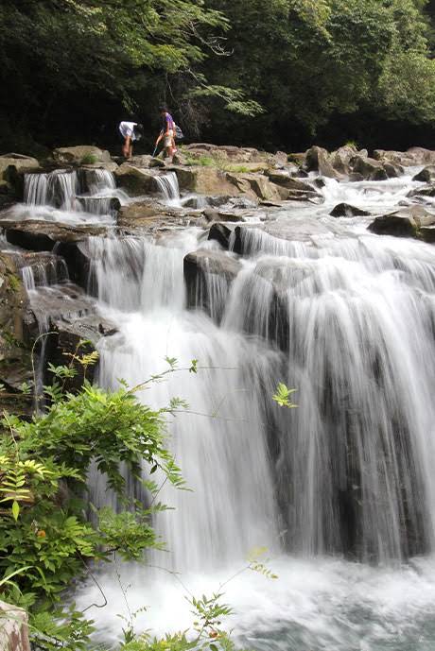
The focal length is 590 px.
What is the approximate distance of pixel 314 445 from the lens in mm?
5738

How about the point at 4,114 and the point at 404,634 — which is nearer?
the point at 404,634

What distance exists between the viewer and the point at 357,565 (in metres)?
5.27

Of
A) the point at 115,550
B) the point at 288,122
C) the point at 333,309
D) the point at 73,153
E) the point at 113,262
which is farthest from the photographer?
the point at 288,122

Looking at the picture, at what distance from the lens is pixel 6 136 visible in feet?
54.7

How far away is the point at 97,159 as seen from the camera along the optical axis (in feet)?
46.6

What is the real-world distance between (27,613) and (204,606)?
86 centimetres

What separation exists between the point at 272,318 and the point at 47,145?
1564 cm

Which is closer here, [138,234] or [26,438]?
[26,438]

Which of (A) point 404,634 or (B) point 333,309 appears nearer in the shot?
(A) point 404,634

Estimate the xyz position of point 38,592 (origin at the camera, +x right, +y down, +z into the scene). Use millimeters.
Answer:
(-833, 1243, 2734)

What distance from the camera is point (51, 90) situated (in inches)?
752

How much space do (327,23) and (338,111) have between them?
4.98 meters

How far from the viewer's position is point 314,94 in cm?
2505

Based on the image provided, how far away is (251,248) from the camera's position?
765 centimetres

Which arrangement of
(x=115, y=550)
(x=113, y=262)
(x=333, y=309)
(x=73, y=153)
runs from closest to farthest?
(x=115, y=550) < (x=333, y=309) < (x=113, y=262) < (x=73, y=153)

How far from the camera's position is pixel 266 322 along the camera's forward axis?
20.8 ft

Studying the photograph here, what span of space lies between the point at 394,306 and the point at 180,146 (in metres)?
13.9

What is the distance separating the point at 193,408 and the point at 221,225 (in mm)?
3154

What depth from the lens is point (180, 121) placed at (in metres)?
21.5

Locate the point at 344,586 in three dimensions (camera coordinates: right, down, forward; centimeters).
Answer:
(106, 218, 491)

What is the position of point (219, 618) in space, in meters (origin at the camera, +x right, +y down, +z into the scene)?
(0.02, 2.17, 4.36)

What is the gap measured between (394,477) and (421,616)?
52.5 inches
